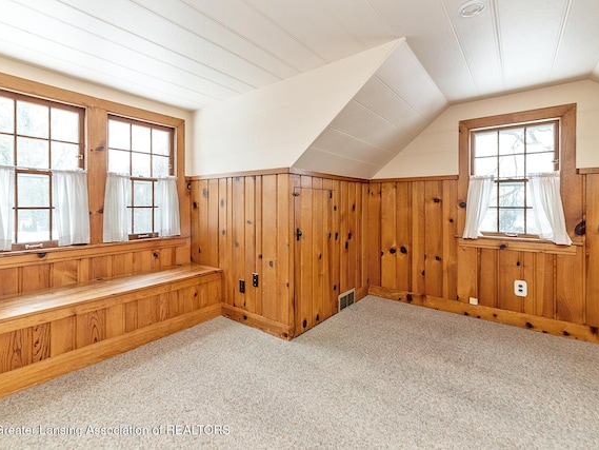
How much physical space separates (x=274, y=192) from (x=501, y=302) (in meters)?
2.58

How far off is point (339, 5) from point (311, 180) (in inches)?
56.1

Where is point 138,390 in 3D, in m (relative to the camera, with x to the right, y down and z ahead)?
(-1.03, 1.06, 1.80)

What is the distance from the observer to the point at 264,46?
78.0 inches

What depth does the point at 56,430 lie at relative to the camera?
1474 mm

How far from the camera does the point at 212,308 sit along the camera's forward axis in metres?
3.01

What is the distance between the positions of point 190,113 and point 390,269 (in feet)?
10.2

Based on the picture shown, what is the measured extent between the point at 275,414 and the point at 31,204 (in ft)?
8.29

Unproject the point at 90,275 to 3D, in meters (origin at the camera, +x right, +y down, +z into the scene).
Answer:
(-1.93, 0.47, 2.59)

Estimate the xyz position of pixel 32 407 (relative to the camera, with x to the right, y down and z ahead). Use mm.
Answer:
(-1571, 1071, 1649)

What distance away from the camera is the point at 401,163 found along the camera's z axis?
352 centimetres

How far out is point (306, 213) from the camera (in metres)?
2.71

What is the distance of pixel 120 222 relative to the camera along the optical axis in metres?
2.73

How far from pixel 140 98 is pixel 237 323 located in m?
2.52

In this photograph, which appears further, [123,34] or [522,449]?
[123,34]

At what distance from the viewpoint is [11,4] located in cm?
154

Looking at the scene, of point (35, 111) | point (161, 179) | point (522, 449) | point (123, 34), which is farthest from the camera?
point (161, 179)

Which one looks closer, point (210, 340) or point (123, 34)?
point (123, 34)

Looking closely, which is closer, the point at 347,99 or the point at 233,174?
the point at 347,99

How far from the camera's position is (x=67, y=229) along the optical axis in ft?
7.98

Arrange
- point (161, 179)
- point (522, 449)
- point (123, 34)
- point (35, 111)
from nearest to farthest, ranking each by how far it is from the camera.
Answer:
point (522, 449), point (123, 34), point (35, 111), point (161, 179)

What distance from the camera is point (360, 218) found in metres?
3.62

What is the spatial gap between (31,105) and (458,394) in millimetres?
3832
